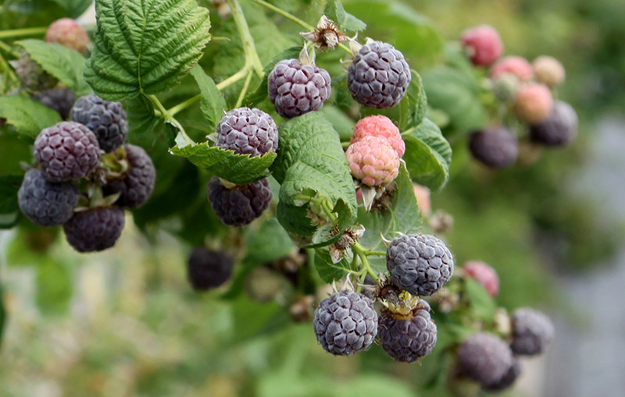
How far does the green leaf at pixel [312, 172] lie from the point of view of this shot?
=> The green leaf at pixel [312, 172] sits 21.3 cm from the camera.
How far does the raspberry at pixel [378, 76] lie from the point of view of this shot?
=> The raspberry at pixel [378, 76] sits 22.7 cm from the camera.
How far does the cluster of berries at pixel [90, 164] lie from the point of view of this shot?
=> The cluster of berries at pixel [90, 164] sits 24.8 cm from the camera.
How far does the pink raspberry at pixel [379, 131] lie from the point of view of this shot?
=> The pink raspberry at pixel [379, 131] sits 22.5 cm from the camera.
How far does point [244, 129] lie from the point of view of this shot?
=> Point [244, 129] sits 21.6 cm from the camera.
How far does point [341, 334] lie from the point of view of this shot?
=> Point [341, 334] sits 21.8 cm from the camera.
